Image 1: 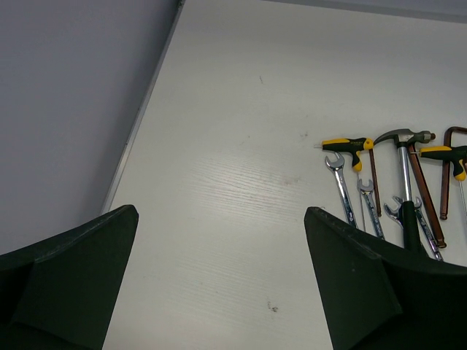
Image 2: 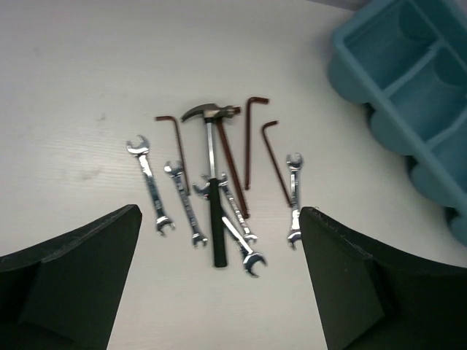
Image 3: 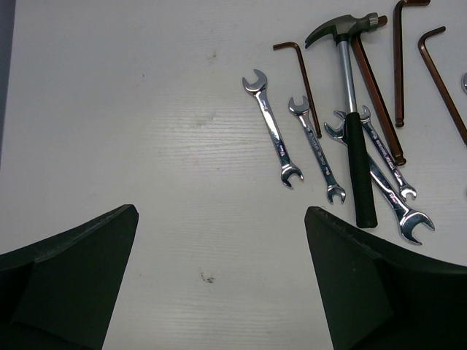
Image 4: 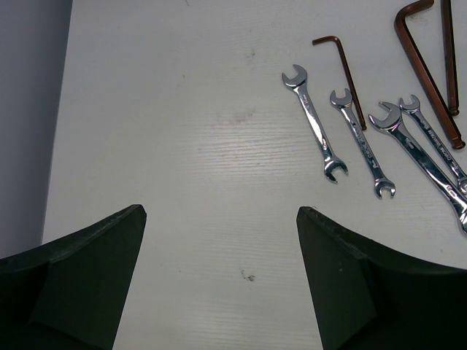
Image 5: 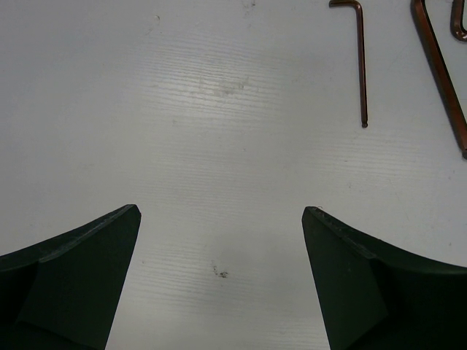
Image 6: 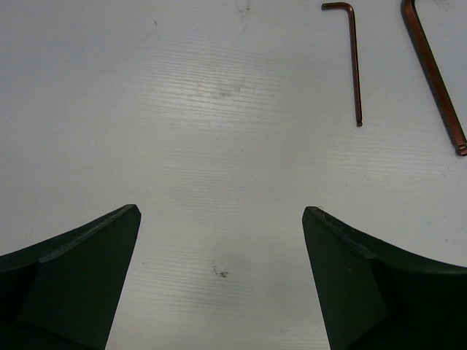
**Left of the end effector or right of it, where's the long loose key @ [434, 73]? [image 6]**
Right, no doubt.

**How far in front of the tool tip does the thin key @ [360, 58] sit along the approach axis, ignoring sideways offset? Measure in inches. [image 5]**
7.4 inches forward.

